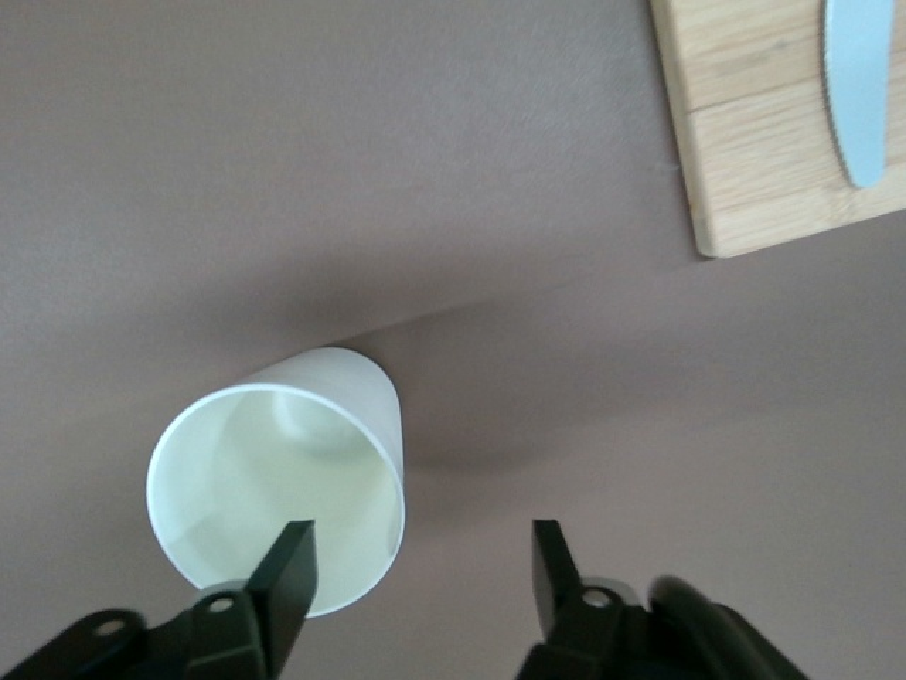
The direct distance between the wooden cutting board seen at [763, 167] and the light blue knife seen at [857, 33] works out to 5.2 cm.
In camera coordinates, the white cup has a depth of 23.6 cm.
